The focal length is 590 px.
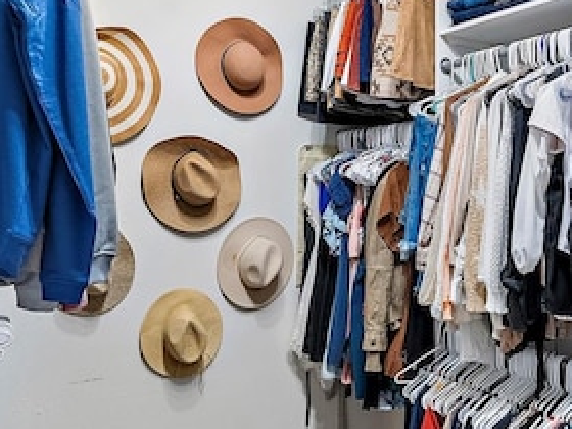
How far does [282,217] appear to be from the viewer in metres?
2.35

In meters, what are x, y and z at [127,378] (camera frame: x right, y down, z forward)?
(-0.51, 0.54, 2.12)

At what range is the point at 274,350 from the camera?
2353 millimetres

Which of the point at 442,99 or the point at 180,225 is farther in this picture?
the point at 180,225

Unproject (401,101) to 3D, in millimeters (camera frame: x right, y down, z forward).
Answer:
(403, -391, 1984)

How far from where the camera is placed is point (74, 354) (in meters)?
2.05

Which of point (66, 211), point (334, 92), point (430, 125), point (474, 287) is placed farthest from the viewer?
point (334, 92)

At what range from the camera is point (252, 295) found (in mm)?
2285

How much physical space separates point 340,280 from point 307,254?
304 millimetres

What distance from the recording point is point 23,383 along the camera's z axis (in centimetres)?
199

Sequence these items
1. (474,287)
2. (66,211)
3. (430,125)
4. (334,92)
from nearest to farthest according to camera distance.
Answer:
1. (66,211)
2. (474,287)
3. (430,125)
4. (334,92)

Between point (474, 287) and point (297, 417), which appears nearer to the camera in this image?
point (474, 287)

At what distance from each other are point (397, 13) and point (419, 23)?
82 mm

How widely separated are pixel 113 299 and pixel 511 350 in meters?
1.28

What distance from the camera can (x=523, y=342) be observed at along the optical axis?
150 cm

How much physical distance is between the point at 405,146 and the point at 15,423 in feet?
5.01

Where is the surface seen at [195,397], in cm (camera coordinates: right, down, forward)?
(-30, 64, 222)

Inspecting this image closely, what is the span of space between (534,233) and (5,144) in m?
1.05

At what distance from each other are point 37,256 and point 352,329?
126 cm

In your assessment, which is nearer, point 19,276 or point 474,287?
point 19,276

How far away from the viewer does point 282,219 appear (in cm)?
235

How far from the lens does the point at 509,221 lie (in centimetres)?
139

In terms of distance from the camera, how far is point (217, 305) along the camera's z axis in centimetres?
224
